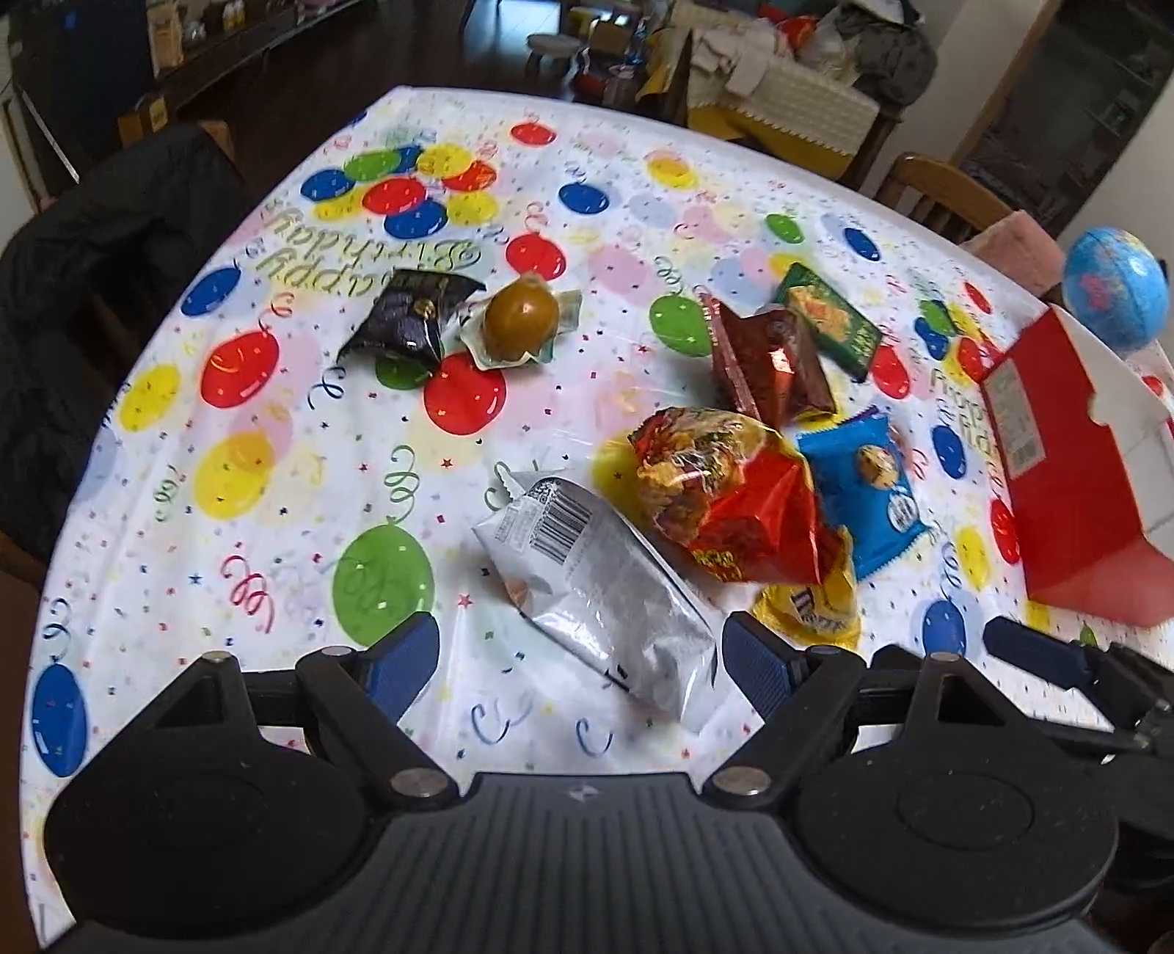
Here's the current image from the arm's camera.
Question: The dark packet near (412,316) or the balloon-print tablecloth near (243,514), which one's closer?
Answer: The balloon-print tablecloth

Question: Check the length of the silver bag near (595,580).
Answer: About 10.0 centimeters

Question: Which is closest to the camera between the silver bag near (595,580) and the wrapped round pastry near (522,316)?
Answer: The silver bag

